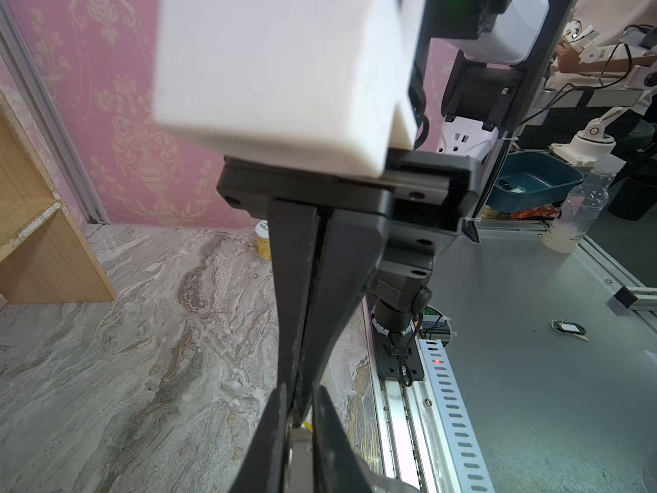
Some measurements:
Pixel (117, 27) is at a depth of 492 mm.
The camera's distance to pixel (518, 26) comes out to 273 mm.
The distance from the camera to pixel (560, 371) is 489 mm.
